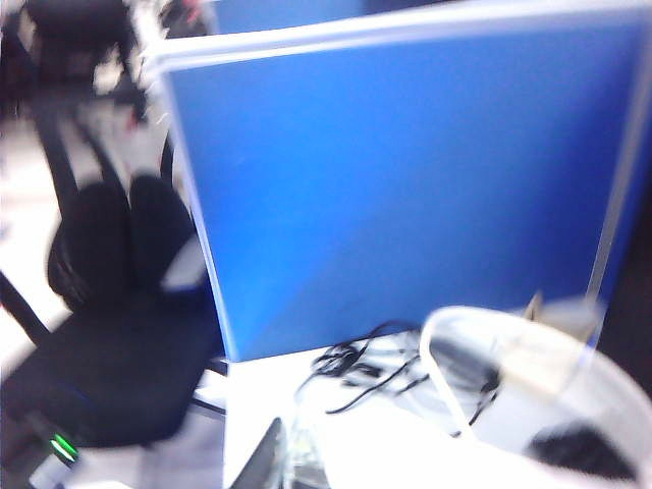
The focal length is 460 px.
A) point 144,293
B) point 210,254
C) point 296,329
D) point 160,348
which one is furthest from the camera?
point 144,293

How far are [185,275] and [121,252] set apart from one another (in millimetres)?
428

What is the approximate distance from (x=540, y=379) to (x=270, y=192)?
17.18 inches

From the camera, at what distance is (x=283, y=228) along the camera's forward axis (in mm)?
615

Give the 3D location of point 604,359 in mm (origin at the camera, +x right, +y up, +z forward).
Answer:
(269, -114, 459)

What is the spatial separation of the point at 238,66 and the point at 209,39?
43mm

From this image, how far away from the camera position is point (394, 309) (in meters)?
0.724

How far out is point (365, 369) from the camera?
687 mm

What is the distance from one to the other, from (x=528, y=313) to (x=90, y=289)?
1118 mm

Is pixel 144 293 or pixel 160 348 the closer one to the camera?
pixel 160 348

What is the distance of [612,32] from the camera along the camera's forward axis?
564 mm

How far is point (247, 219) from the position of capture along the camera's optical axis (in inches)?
23.56

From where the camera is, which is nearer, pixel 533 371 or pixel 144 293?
pixel 533 371

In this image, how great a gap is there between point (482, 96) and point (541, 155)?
5.14 inches

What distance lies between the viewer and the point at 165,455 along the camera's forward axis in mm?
1416

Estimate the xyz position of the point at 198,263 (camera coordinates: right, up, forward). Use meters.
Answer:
(-0.270, -0.041, 0.937)

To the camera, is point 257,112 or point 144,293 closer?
point 257,112

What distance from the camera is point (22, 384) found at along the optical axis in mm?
1065

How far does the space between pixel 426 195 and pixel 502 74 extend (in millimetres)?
173

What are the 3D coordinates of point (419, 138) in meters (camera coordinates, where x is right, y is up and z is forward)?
(0.110, 0.133, 0.587)

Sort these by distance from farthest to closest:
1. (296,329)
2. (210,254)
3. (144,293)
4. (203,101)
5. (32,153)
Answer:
(32,153) → (144,293) → (296,329) → (210,254) → (203,101)

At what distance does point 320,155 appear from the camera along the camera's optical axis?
22.55 inches

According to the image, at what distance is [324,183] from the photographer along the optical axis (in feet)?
1.946
